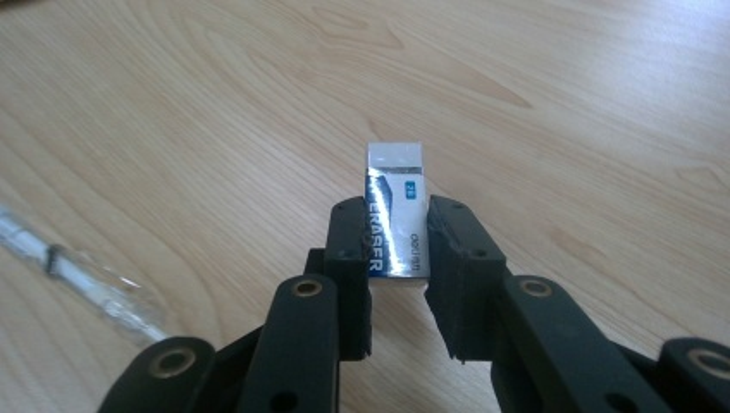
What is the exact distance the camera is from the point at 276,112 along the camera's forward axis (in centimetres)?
18.2

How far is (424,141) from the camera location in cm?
17.0

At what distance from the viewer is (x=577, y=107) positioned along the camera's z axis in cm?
17.5

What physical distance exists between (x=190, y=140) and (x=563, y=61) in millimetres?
189

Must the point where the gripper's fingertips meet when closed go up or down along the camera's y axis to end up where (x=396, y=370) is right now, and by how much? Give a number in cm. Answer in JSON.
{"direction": "down", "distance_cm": 5.0}

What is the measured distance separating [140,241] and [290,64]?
11.2 cm

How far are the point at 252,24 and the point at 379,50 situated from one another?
0.250 ft

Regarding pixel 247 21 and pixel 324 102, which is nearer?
pixel 324 102

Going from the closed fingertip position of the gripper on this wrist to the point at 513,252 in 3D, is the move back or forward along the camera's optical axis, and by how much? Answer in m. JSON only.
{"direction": "forward", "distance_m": 0.032}

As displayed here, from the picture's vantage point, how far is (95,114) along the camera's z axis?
0.614 feet

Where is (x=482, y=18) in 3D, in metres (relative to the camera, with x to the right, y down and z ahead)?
(0.065, -0.104, 0.205)

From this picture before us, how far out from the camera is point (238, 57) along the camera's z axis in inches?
7.89

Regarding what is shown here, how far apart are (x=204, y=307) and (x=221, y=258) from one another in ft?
0.06

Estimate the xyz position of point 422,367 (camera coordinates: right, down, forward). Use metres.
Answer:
(0.020, 0.055, 0.128)

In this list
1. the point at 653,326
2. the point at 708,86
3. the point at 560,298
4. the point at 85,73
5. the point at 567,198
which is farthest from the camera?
the point at 85,73

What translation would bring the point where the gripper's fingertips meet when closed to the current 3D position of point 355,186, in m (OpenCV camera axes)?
(-0.013, -0.015, 0.049)

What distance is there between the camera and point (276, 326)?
0.199 ft

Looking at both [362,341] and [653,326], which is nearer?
[362,341]

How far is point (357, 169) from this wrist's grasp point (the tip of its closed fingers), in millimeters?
58

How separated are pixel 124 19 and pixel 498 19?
0.22 meters

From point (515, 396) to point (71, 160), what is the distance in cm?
20.5

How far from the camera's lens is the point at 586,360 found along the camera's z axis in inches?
2.07

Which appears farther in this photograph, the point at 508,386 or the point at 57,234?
the point at 57,234

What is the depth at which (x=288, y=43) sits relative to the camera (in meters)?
0.20

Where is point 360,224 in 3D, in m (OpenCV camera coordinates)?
(-0.001, 0.004, 0.087)

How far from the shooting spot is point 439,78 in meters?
0.19

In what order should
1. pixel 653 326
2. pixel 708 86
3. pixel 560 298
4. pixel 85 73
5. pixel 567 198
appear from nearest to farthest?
pixel 560 298 < pixel 653 326 < pixel 567 198 < pixel 708 86 < pixel 85 73
